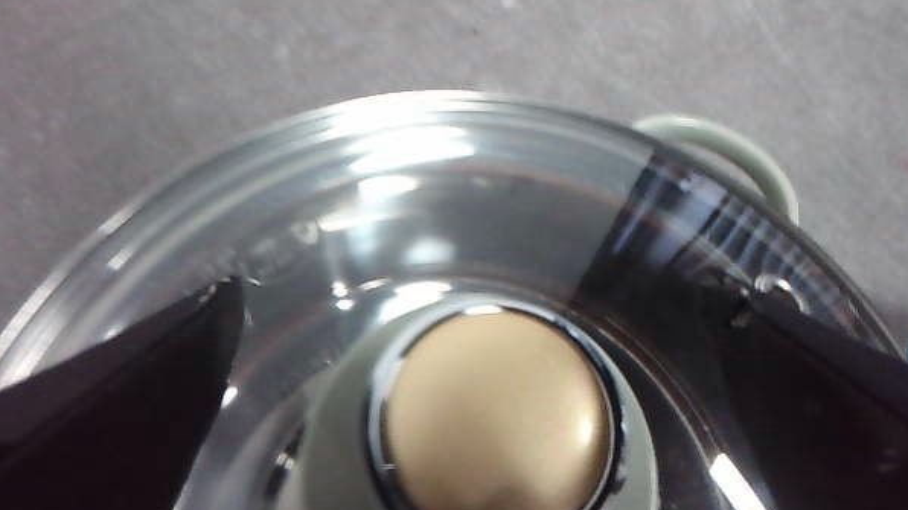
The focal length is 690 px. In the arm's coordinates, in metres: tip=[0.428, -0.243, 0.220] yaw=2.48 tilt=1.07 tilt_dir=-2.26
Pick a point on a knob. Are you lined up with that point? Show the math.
Knob: pixel (495, 416)
Going straight down, the gripper lands at: (477, 336)
Error right in the image ≈ 0.004 m
Error up in the image ≈ -0.015 m
Image right, in the arm's axes = (cos(yaw), sin(yaw)) = (cos(2.48), sin(2.48)) = (-0.789, 0.614)
Image up, in the arm's axes = (-sin(yaw), cos(yaw)) = (-0.614, -0.789)
Move = error right · image right + error up · image up = 0.004 · (-0.789, 0.614) + (-0.015) · (-0.614, -0.789) = (0.006, 0.014) m
New position = tip + move = (0.428, -0.243) + (0.006, 0.014) = (0.434, -0.229) m
Distance to move = √(0.006² + 0.014²) = 0.015 m
Lined up (within 0.02 m)? 0.015 < 0.02, so yes
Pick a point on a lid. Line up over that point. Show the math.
Lid: pixel (433, 171)
Going straight down, the gripper lands at: (477, 336)
Error right in the image ≈ -0.010 m
Error up in the image ≈ 0.083 m
Image right, in the arm's axes = (cos(yaw), sin(yaw)) = (cos(2.48), sin(2.48)) = (-0.789, 0.614)
Image up, in the arm's axes = (-sin(yaw), cos(yaw)) = (-0.614, -0.789)
Move = error right · image right + error up · image up = -0.010 · (-0.789, 0.614) + 0.083 · (-0.614, -0.789) = (-0.043, -0.072) m
New position = tip + move = (0.428, -0.243) + (-0.043, -0.072) = (0.385, -0.315) m
Distance to move = √((-0.043)² + (-0.072)²) = 0.084 m
Lined up to begin with (within 0.02 m)? 0.084 ≥ 0.02, so no
